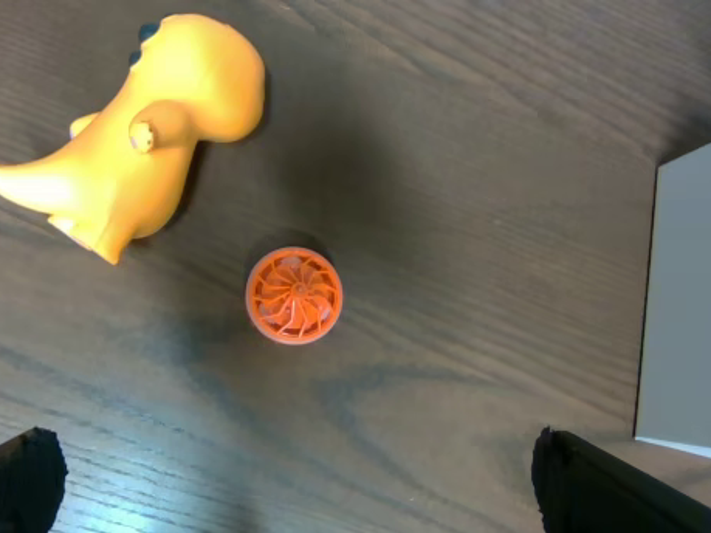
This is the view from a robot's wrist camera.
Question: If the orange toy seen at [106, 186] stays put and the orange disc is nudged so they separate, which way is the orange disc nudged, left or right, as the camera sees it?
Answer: Right.

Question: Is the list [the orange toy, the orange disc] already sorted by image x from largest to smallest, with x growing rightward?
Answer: No.

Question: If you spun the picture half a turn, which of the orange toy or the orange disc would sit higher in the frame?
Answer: The orange disc.

